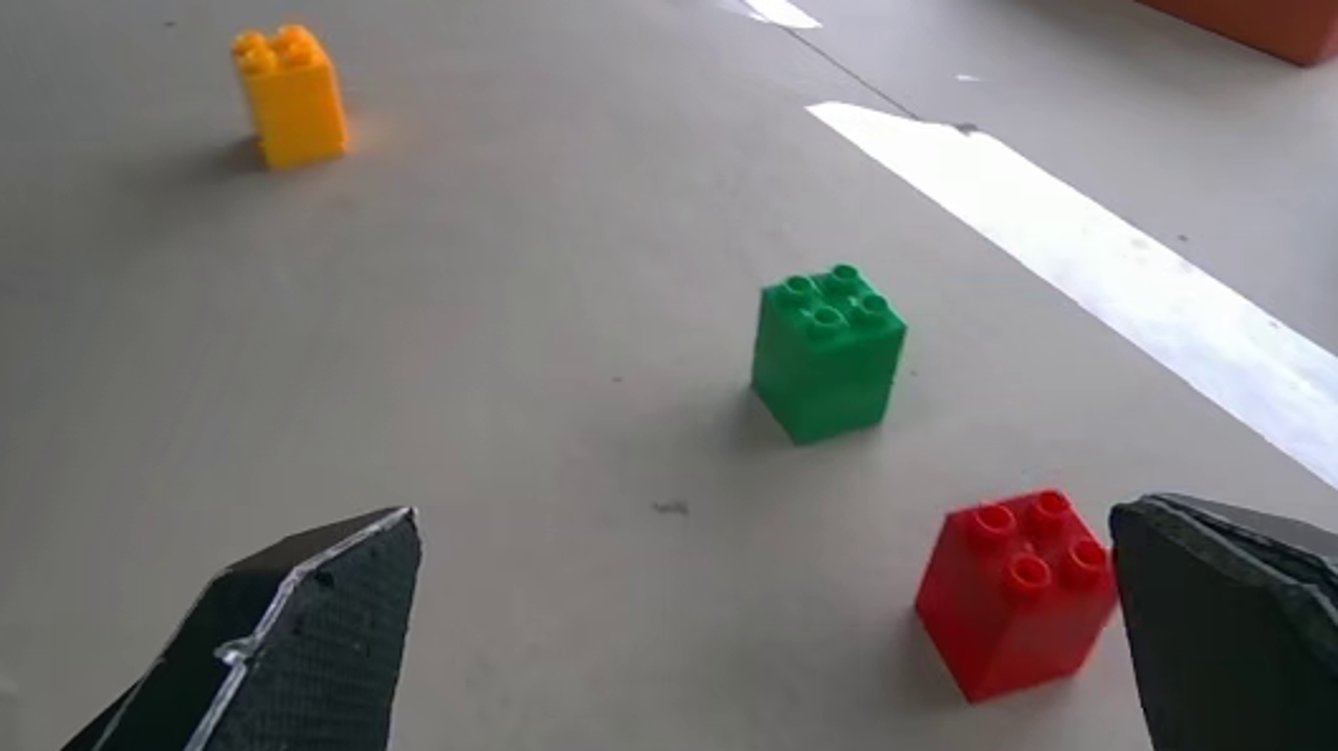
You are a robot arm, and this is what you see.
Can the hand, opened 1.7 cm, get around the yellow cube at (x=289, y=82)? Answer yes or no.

No

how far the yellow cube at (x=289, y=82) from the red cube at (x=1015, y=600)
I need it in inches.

About 12.5 in, straight-line.

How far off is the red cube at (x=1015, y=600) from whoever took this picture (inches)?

Close to 8.3 in.

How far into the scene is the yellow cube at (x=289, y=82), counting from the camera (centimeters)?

37.0 cm.

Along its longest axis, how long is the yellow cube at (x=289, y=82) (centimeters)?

Around 4.9 cm, longest side.

